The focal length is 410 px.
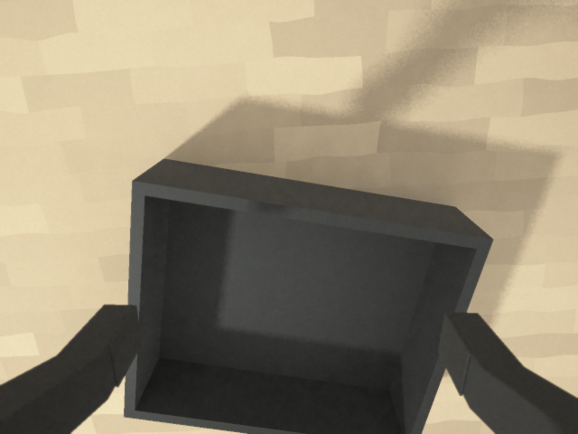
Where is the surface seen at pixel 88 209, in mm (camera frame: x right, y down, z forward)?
(-103, -4, 208)

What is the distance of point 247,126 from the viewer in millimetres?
193

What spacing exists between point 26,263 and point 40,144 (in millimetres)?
68

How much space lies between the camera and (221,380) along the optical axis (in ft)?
0.75

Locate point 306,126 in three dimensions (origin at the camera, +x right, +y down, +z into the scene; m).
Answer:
(0.008, -0.043, 0.193)

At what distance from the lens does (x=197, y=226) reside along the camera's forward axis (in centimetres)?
20.8

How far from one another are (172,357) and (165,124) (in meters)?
0.13

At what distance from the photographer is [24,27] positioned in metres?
0.18

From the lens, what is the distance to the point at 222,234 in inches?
8.23

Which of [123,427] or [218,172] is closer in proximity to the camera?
[218,172]

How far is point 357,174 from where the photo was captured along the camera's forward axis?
201mm

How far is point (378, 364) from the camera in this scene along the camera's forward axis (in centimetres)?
23.6

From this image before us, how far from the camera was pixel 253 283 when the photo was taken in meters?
0.22

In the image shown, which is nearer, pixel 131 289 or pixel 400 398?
pixel 131 289

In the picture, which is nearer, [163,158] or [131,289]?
[131,289]

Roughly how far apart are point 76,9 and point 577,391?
337 millimetres

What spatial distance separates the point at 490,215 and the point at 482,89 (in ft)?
0.21
